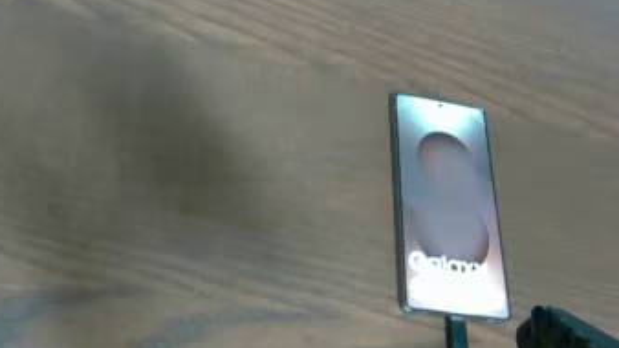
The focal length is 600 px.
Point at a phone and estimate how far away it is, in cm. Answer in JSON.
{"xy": [451, 273], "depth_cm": 39.6}
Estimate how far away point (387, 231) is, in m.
0.41
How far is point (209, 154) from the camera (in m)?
0.40
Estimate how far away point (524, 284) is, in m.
0.42
